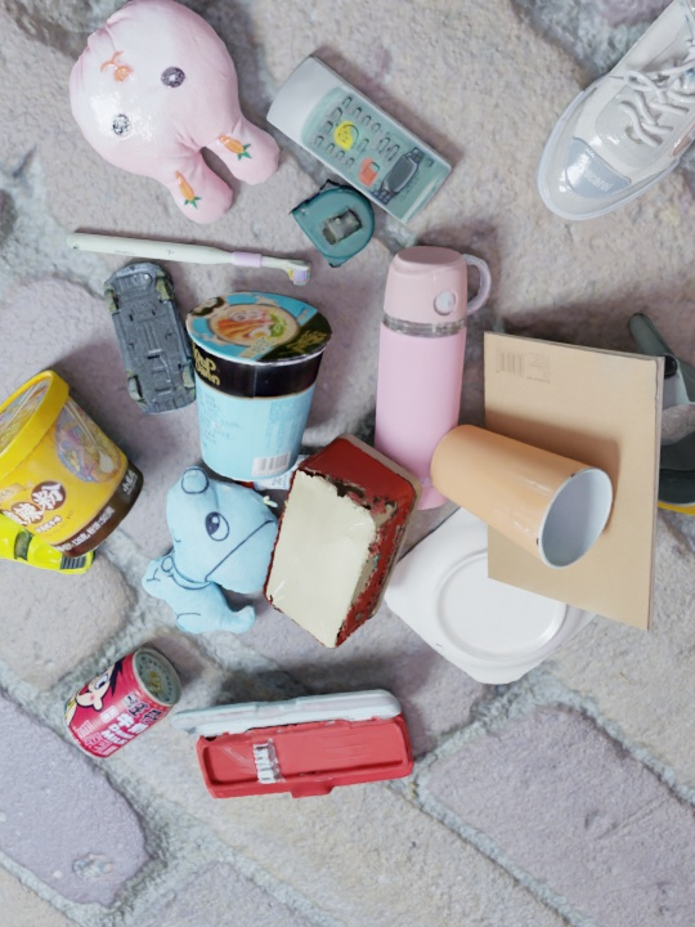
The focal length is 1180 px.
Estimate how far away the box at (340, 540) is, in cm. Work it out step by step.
Opposite edges: (369, 445), (307, 632)
Physical size ≈ 15.7 cm
Size in the image = √((369 − 307)² + (632 − 445)²) = 197 px
Depth = focal length × physical size / size in the image = 1180 × 15.7 / 197 = 94.0 cm
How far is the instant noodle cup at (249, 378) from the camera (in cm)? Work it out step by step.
Opposite edges: (258, 291), (258, 486)
Physical size ≈ 15.0 cm
Size in the image = 486 − 291 = 195 px
Depth = focal length × physical size / size in the image = 1180 × 15.0 / 195 = 90.8 cm
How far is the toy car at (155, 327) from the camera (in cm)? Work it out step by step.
Opposite edges: (134, 261), (169, 411)
Physical size ≈ 12.2 cm
Size in the image = √((169 − 134)² + (411 − 261)²) = 154 px
Depth = focal length × physical size / size in the image = 1180 × 12.2 / 154 = 93.5 cm
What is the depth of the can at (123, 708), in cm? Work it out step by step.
Opposite edges: (73, 740), (173, 665)
Physical size ≈ 11.3 cm
Size in the image = √((173 − 73)² + (740 − 665)²) = 125 px
Depth = focal length × physical size / size in the image = 1180 × 11.3 / 125 = 106.7 cm
